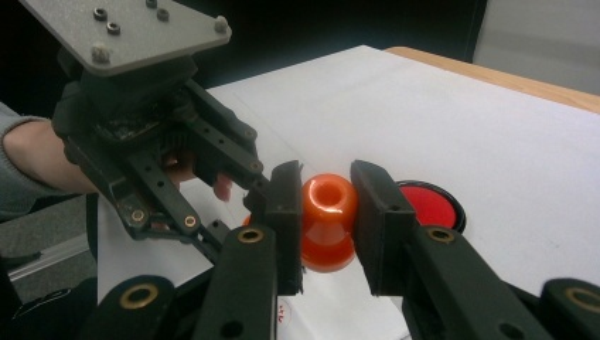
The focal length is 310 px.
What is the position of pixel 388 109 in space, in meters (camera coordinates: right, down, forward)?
(0.113, -0.076, 0.389)

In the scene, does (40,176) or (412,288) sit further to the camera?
(40,176)

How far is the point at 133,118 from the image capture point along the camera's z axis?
0.148m

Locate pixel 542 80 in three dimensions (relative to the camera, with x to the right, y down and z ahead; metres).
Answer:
(1.105, -0.406, 1.385)

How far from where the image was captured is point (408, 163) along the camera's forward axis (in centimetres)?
29.8

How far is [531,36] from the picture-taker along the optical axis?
53.11 inches

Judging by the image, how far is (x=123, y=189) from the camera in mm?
136

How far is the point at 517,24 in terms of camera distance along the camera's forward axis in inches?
54.08

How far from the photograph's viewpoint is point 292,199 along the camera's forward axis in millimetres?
80

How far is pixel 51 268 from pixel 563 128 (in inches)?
58.53

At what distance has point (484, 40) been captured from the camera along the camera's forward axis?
4.993 ft

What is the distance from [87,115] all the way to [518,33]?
5.770ft

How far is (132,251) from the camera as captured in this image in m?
0.244

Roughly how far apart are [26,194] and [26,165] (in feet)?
0.098

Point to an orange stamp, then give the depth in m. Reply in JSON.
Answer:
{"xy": [327, 220], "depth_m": 0.092}

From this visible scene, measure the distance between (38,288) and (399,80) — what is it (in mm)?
1323

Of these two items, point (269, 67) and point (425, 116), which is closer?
point (425, 116)

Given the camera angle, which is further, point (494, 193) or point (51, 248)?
point (51, 248)
